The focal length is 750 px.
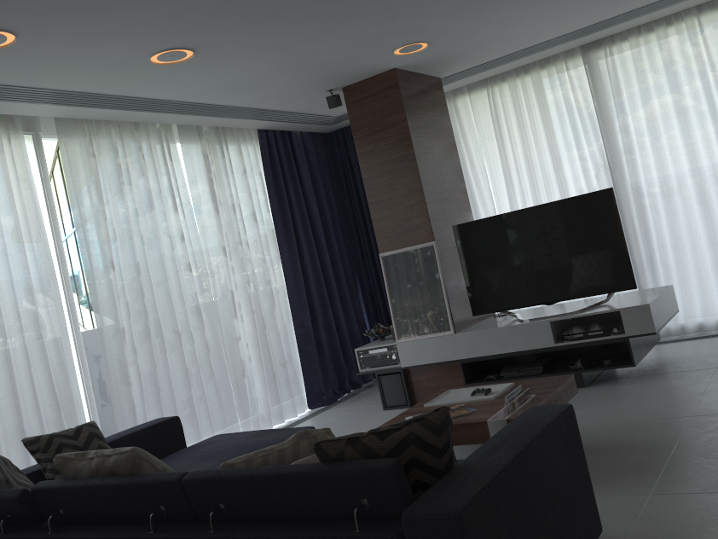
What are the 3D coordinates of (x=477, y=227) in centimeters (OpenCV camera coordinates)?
(89, -32, 558)

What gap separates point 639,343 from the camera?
510 cm

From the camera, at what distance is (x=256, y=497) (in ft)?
7.74

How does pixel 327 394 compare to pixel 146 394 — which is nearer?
pixel 146 394

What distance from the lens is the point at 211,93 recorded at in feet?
17.2

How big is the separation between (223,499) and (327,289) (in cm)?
486

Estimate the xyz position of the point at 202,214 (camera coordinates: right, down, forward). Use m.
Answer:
(-1.25, -0.44, 6.04)

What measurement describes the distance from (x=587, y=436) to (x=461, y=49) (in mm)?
2948

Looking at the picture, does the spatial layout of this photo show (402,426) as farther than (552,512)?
No

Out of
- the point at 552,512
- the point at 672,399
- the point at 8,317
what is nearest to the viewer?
the point at 552,512

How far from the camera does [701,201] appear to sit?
5.93 meters

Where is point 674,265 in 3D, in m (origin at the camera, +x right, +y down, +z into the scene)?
(2.60, -0.03, 6.15)

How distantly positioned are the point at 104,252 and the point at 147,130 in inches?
43.1

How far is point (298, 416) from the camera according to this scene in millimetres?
6602

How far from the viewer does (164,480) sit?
2.56 meters

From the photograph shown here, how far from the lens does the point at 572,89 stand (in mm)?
6373

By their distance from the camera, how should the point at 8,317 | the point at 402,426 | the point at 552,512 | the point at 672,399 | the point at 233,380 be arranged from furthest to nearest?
the point at 233,380 > the point at 8,317 > the point at 672,399 > the point at 552,512 > the point at 402,426

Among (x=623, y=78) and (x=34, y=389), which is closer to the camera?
(x=34, y=389)

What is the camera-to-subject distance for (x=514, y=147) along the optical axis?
6.75 m

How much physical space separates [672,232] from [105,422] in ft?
15.0

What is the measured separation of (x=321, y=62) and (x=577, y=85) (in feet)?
8.32

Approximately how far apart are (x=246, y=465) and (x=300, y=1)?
2.43 meters

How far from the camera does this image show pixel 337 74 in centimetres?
545
